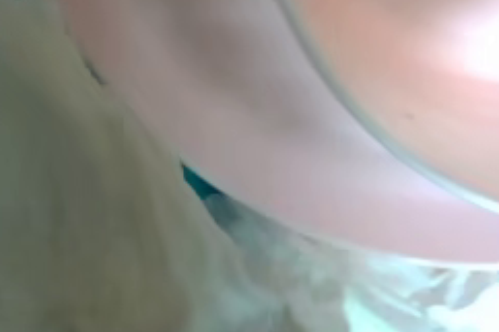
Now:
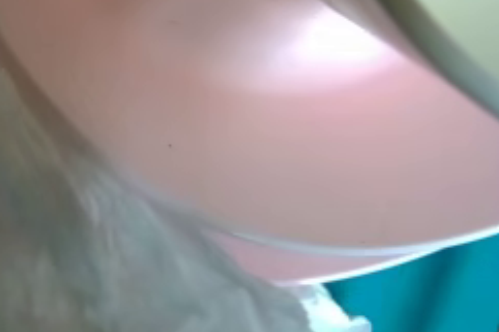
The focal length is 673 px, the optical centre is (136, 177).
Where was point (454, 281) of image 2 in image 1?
out of view
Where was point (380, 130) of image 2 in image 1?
out of view
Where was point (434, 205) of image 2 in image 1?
out of view
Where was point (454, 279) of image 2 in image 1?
out of view
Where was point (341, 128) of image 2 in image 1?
out of view
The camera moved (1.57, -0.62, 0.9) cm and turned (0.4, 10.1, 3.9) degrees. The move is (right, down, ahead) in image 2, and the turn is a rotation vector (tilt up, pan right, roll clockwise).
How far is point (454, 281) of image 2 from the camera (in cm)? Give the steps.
Same point in image 1: out of view, so can't triangulate
Depth by eye ≈ 16.1 cm
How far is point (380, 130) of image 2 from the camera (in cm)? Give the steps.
Same point in image 1: out of view, so can't triangulate
Depth by eye ≈ 11.3 cm
